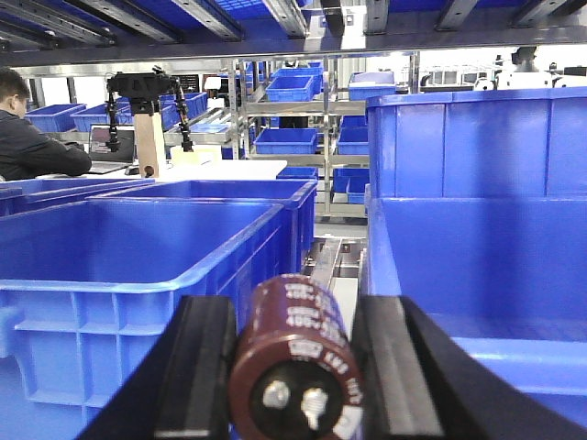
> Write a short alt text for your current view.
A robot gripper in front of large blue bins in a workspace lined with storage racks.
> quick q: the point seen at (293,367) under 16 centimeters from the cam? Return JSON.
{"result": true}
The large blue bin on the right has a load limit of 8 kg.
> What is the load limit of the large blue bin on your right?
Its load limit is 8 kg.
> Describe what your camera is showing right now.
My gripper is in the foreground with a dark, rounded object at its centre, facing large empty-looking blue bins, with metal racks of more blue bins, robot arms and a person in dark clothing behind them.
